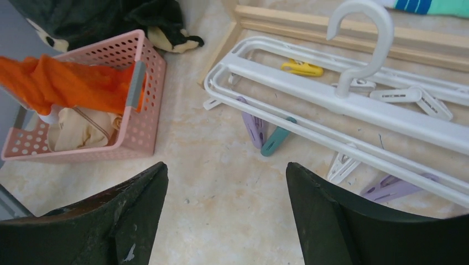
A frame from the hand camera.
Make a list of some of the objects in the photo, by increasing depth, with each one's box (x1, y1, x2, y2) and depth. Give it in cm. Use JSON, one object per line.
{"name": "white plastic clothes hanger", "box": [204, 0, 469, 208], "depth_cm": 23.4}
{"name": "purple clothespin", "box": [361, 173, 439, 203], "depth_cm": 25.9}
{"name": "white clothespin", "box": [414, 86, 454, 121], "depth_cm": 26.5}
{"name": "wooden frame", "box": [197, 0, 469, 88], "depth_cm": 26.6}
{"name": "white clothespin", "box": [369, 87, 422, 103], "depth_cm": 26.7}
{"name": "orange cloth", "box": [0, 55, 134, 115], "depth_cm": 28.2}
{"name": "white clothespin", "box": [327, 143, 361, 184], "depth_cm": 28.9}
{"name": "teal clothespin", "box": [260, 117, 297, 157], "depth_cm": 29.5}
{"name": "white clothespin", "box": [331, 78, 376, 93], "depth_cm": 31.0}
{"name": "purple clothespin", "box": [237, 97, 267, 149], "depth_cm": 32.2}
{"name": "yellow clothespin", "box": [281, 59, 324, 77], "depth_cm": 33.9}
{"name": "pink plastic basket", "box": [2, 30, 166, 163], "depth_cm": 36.5}
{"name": "black plush fabric", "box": [9, 0, 204, 50], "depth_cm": 41.6}
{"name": "beige cloth", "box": [47, 107, 122, 151], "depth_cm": 44.6}

